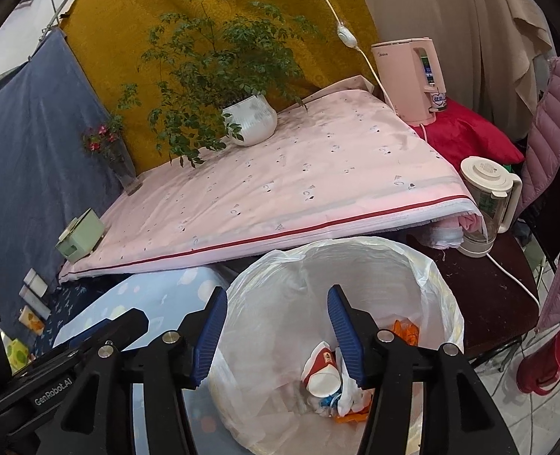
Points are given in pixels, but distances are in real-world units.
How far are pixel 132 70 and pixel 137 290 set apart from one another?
35.55 inches

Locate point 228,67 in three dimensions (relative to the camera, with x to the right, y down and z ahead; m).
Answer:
(-0.124, -0.396, 0.466)

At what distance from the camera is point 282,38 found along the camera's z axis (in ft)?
1.874

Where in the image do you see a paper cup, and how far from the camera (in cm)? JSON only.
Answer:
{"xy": [323, 376], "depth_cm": 29.2}

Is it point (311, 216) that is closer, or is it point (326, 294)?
point (311, 216)

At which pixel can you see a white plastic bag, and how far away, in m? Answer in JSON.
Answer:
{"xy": [351, 253], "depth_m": 0.264}

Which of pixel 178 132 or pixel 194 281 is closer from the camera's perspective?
pixel 194 281

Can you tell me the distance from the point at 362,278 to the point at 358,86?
0.707 m

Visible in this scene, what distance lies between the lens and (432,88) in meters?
0.419

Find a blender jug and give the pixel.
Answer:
[488, 204]

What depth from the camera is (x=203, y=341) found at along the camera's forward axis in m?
0.077

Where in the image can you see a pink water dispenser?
(411, 84)

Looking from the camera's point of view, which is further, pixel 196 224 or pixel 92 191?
pixel 92 191

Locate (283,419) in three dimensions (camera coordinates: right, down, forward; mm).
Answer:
(5, 219, 199)

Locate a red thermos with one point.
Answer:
(546, 361)

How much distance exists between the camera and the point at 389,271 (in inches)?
9.60

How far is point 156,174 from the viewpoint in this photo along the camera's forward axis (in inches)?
40.40

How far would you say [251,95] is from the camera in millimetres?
631

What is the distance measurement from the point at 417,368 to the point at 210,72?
0.680 m

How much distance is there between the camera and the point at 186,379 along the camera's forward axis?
0.197 feet

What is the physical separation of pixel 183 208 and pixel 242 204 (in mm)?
196

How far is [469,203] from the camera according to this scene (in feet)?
0.693
